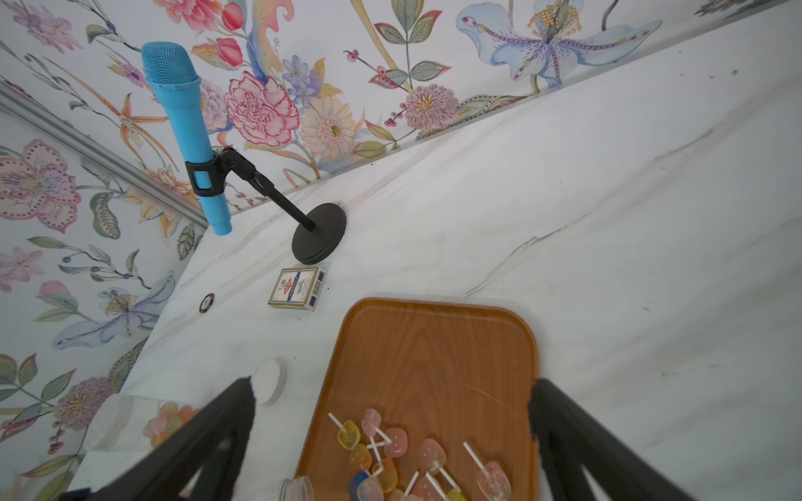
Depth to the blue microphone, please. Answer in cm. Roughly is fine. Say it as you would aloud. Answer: twenty-nine centimetres
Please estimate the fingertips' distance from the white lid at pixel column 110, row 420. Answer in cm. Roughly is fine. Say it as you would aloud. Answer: forty-two centimetres
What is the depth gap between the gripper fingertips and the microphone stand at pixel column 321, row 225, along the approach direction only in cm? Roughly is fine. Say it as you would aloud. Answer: thirty-eight centimetres
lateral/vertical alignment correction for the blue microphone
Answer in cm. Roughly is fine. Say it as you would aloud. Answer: twenty-three centimetres left, ten centimetres up
